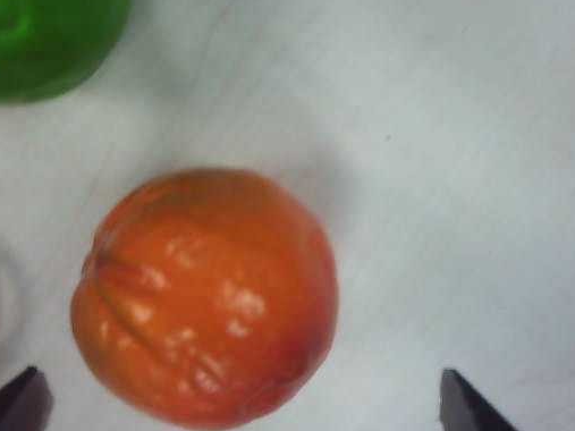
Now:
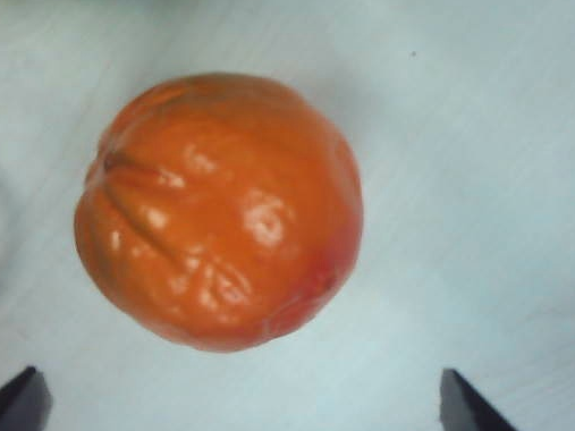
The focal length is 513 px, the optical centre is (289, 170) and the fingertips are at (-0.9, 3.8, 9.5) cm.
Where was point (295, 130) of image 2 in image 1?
[267, 225]
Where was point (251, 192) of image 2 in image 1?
[225, 287]
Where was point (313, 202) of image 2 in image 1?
[283, 294]
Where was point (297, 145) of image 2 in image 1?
[269, 240]
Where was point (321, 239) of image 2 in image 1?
[291, 329]
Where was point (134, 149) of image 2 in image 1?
[121, 248]
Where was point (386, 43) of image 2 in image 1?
[362, 129]
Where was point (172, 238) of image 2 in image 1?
[154, 332]
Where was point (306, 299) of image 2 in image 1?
[279, 385]
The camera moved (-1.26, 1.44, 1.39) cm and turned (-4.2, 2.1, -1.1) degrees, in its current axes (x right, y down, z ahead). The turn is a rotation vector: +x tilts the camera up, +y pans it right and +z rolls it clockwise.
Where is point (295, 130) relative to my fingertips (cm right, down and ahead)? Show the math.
Match in image 1: (267, 225)
Lens distortion: small
Without the rotation = (267, 225) rotated by (4.2, -2.1, 1.1) degrees = (248, 187)
Parallax in y = 187 - 130 = 57 px
Pixels from centre = 187 - 170 = 17 px
Depth = (focal length * move down - pixels from centre * move ahead) / parallax = (513 * 1.44 - 17 * 1.39) / 57 = (738.72 - 23.63) / 57 = 715.09 / 57 = 12.5 cm
Right of the camera = (x - centre x) * depth / focal length = (295 - 289) * 12.5 / 513 = 0.1 cm
Down from the camera = (y - centre y) * depth / focal length = (130 - 170) * 12.5 / 513 = -1.0 cm
Offset = (right, down, depth) - fingertips = (0.1, -1.0, 12.5) - (-0.9, 3.8, 9.5) = (1.0, -4.8, 3.0) cm
Would the fingertips close on that exact spot? no
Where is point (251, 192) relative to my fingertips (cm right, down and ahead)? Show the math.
Match in image 1: (225, 287)
Lens distortion: small
Without the rotation = (225, 287) rotated by (4.2, -2.1, 1.1) degrees = (205, 247)
Parallax in y = 247 - 192 = 55 px
Pixels from centre = 247 - 170 = 77 px
Depth = (focal length * move down - pixels from centre * move ahead) / parallax = (513 * 1.44 - 77 * 1.39) / 55 = (738.72 - 107.03) / 55 = 631.69 / 55 = 11.5 cm
Right of the camera = (x - centre x) * depth / focal length = (251 - 289) * 11.5 / 513 = -0.9 cm
Down from the camera = (y - centre y) * depth / focal length = (192 - 170) * 11.5 / 513 = 0.5 cm
Offset = (right, down, depth) - fingertips = (-0.9, 0.5, 11.5) - (-0.9, 3.8, 9.5) = (0.0, -3.3, 2.0) cm
Would the fingertips close on that exact spot? no
